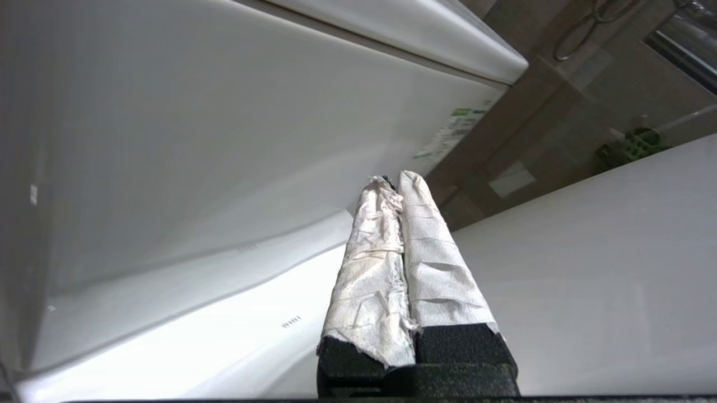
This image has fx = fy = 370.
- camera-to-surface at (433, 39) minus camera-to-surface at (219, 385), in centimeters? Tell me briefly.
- Something like -9.2 cm.
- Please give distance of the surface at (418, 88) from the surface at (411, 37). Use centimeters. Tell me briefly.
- My estimate is 5.2 cm.
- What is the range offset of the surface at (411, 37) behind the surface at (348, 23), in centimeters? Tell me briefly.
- 3.5 cm, approximately.
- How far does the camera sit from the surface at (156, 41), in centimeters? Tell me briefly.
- Maybe 10.3 cm.
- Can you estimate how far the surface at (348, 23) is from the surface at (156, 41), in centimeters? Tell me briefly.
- The distance is about 7.3 cm.
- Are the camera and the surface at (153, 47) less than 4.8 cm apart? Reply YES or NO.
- NO.
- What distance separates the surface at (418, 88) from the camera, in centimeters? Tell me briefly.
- Depth: 22.9 cm.
